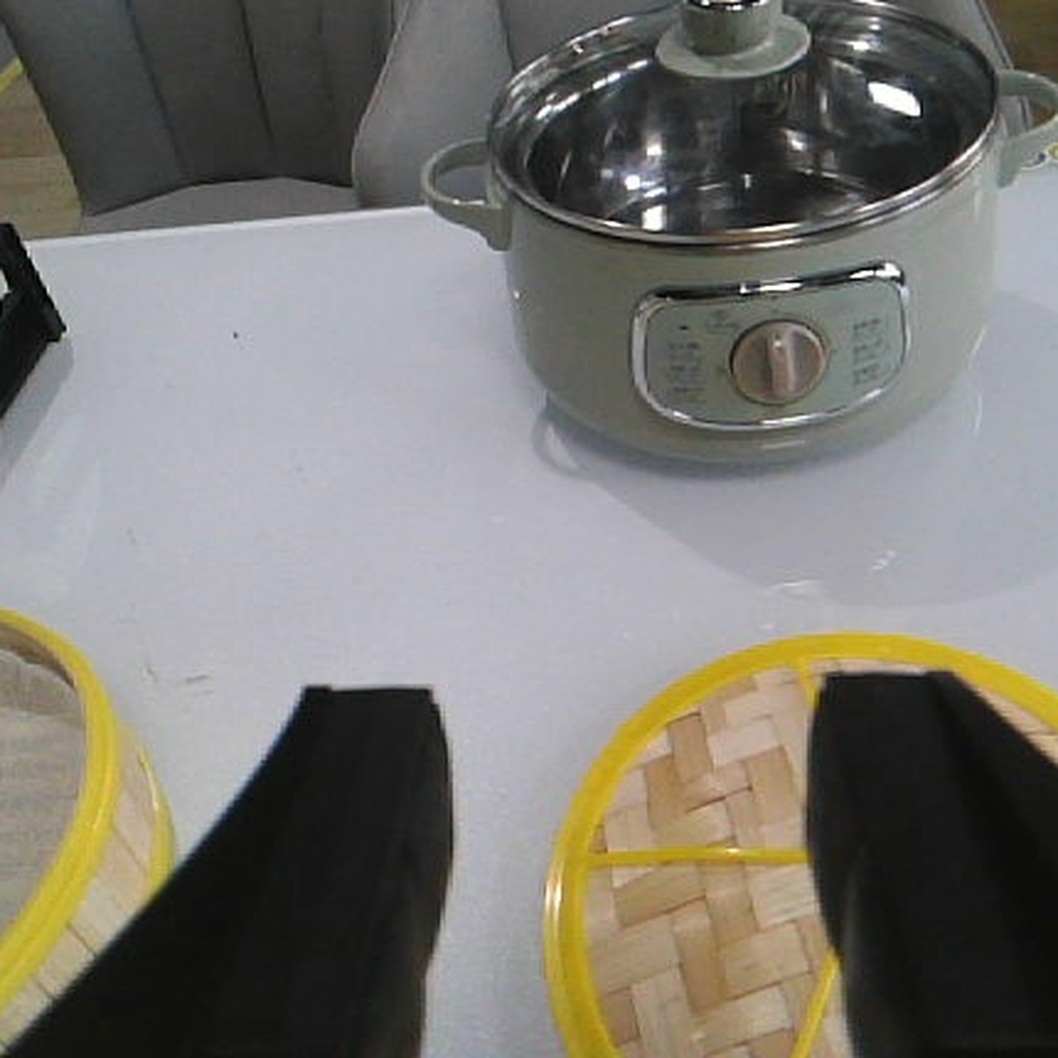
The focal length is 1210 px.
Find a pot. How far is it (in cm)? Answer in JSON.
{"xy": [800, 333], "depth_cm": 50.6}
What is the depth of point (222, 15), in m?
1.41
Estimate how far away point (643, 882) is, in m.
0.41
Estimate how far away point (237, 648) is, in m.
0.54
